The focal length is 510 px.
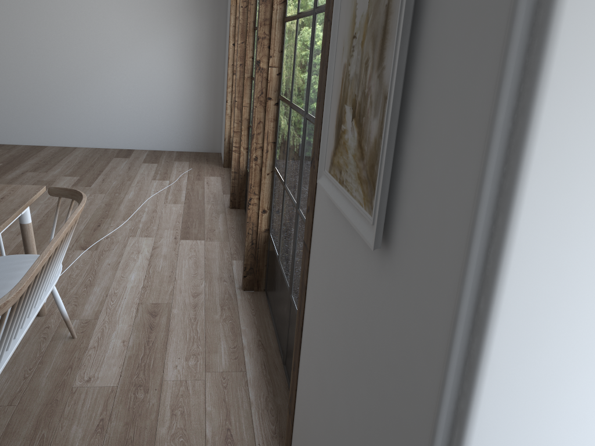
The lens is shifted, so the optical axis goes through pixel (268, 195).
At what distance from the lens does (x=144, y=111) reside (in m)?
7.36

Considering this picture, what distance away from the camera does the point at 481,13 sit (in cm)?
58

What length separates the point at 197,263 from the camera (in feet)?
12.3

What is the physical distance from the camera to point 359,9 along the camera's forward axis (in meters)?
0.97

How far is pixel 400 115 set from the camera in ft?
2.65

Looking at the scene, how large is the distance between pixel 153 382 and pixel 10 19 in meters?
6.18

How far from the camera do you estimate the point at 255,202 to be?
323 cm

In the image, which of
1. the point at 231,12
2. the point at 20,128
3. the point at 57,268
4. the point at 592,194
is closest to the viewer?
the point at 592,194

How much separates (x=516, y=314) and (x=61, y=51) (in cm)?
745

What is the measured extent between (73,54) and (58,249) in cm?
565

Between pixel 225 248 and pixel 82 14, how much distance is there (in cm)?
457

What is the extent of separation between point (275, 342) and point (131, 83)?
5.40 meters

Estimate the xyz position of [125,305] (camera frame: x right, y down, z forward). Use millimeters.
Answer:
(-853, 664, 3089)

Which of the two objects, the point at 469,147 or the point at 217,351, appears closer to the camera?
the point at 469,147

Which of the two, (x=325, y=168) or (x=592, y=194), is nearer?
(x=592, y=194)

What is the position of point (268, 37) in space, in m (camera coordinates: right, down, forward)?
(0.00, -0.91, 2.96)

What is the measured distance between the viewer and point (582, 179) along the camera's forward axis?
526 mm

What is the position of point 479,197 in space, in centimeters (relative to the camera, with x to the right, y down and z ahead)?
(23, 0, 55)

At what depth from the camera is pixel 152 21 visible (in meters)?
7.04

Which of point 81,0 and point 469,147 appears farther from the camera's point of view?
point 81,0

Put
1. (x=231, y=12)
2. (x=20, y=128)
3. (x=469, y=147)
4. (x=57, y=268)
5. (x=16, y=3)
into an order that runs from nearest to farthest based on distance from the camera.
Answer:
(x=469, y=147) < (x=57, y=268) < (x=231, y=12) < (x=16, y=3) < (x=20, y=128)

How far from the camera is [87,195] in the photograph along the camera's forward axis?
5.16m

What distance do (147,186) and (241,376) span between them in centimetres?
349
